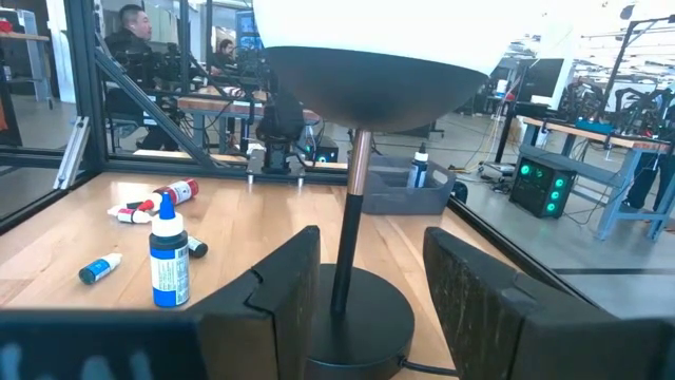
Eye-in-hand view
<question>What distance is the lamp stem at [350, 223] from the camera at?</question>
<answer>Approximately 12 inches.</answer>
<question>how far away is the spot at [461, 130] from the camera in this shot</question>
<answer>Approximately 201 inches.</answer>
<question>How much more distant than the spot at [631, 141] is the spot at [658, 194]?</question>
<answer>Approximately 25 inches.</answer>
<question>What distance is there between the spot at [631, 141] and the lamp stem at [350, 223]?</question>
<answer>Approximately 130 inches.</answer>
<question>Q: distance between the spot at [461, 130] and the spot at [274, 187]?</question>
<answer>Approximately 193 inches.</answer>
